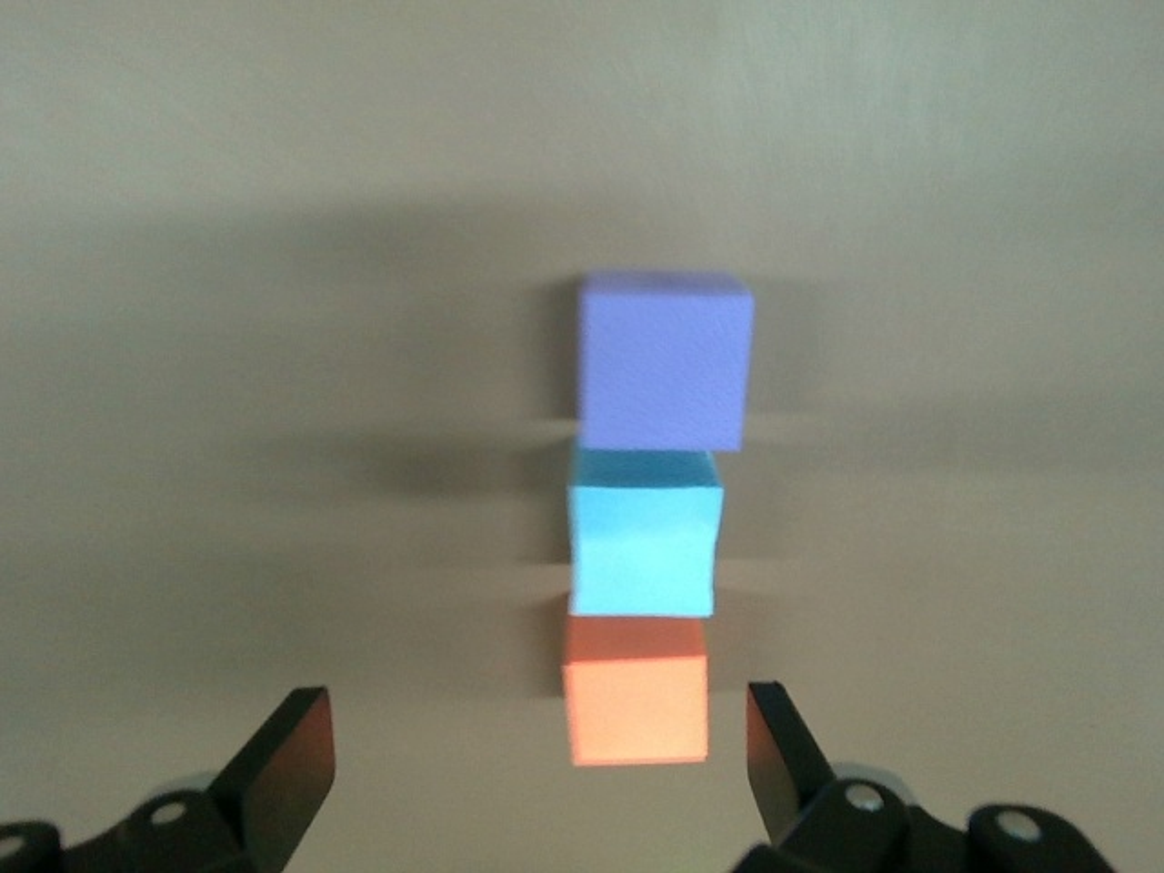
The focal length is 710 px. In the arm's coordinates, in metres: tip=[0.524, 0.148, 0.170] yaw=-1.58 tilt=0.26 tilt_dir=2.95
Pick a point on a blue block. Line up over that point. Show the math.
Blue block: pixel (644, 508)
Where the gripper would land: (567, 497)
Offset right in the image ≈ 0.029 m
Offset up in the image ≈ -0.004 m
Image right, in the arm's axes = (cos(yaw), sin(yaw)) = (cos(-1.58), sin(-1.58)) = (-0.009, -1.000)
Image up, in the arm's axes = (-sin(yaw), cos(yaw)) = (1.000, -0.009)
Move = offset right · image right + offset up · image up = 0.029 · (-0.009, -1.000) + (-0.004) · (1.000, -0.009) = (-0.004, -0.029) m
Goal = tip + move = (0.524, 0.148) + (-0.004, -0.029) = (0.520, 0.119) m
Length of the move = √((-0.004)² + (-0.029)²) = 0.029 m
Lined up before the move (within 0.02 m)? 0.029 ≥ 0.02, so no
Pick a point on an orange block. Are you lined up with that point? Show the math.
Orange block: pixel (632, 672)
Where the gripper would land: (567, 497)
Offset right in the image ≈ 0.026 m
Offset up in the image ≈ -0.094 m
Image right, in the arm's axes = (cos(yaw), sin(yaw)) = (cos(-1.58), sin(-1.58)) = (-0.009, -1.000)
Image up, in the arm's axes = (-sin(yaw), cos(yaw)) = (1.000, -0.009)
Move = offset right · image right + offset up · image up = 0.026 · (-0.009, -1.000) + (-0.094) · (1.000, -0.009) = (-0.094, -0.025) m
Goal = tip + move = (0.524, 0.148) + (-0.094, -0.025) = (0.430, 0.123) m
Length of the move = √((-0.094)² + (-0.025)²) = 0.097 m
Lined up (within 0.02 m)? 0.097 ≥ 0.02, so no
